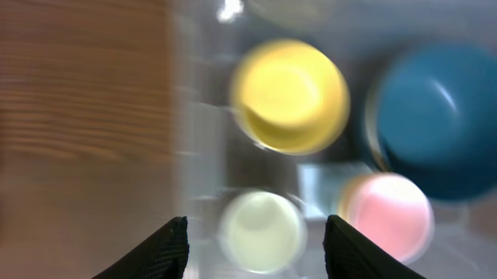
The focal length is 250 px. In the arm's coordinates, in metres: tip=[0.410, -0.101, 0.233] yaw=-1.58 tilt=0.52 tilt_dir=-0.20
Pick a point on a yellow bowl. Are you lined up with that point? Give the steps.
Yellow bowl: pixel (290, 100)
Spot straight below the gripper: (230, 174)
Gap right in the picture ≈ 0.073 m
Gap up in the picture ≈ 0.096 m
Picture right, in the arm's axes = (cos(yaw), sin(yaw)) = (cos(-1.58), sin(-1.58)) = (-0.009, -1.000)
Picture up, in the arm's axes = (-sin(yaw), cos(yaw)) = (1.000, -0.009)
Move = gap right · picture right + gap up · picture up = 0.073 · (-0.009, -1.000) + 0.096 · (1.000, -0.009) = (0.095, -0.074) m
Goal = tip + move = (0.410, -0.101) + (0.095, -0.074) = (0.505, -0.175) m
Length of the move = √(0.095² + (-0.074)²) = 0.120 m
Lined up (within 0.02 m)? 0.120 ≥ 0.02, so no
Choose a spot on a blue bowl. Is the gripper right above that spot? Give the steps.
Blue bowl: pixel (433, 92)
Spot straight below the gripper: (230, 174)
Gap right in the picture ≈ 0.254 m
Gap up in the picture ≈ 0.107 m
Picture right, in the arm's axes = (cos(yaw), sin(yaw)) = (cos(-1.58), sin(-1.58)) = (-0.009, -1.000)
Picture up, in the arm's axes = (-sin(yaw), cos(yaw)) = (1.000, -0.009)
Move = gap right · picture right + gap up · picture up = 0.254 · (-0.009, -1.000) + 0.107 · (1.000, -0.009) = (0.105, -0.255) m
Goal = tip + move = (0.410, -0.101) + (0.105, -0.255) = (0.515, -0.356) m
Length of the move = √(0.105² + (-0.255)²) = 0.276 m
Lined up (within 0.02 m)? 0.276 ≥ 0.02, so no
